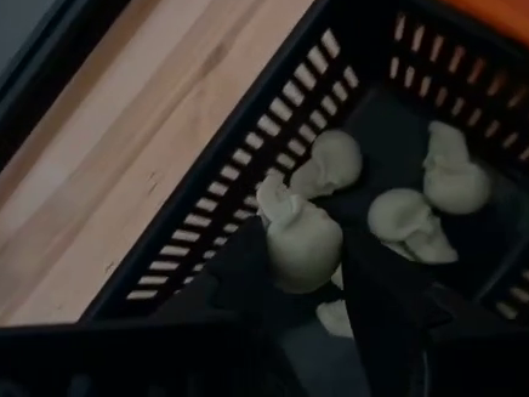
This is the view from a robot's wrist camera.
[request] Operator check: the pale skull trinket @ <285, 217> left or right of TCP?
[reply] Left for the pale skull trinket @ <285, 217>.
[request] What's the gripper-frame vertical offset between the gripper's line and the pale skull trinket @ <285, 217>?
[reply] Estimate: 1.0 cm up.
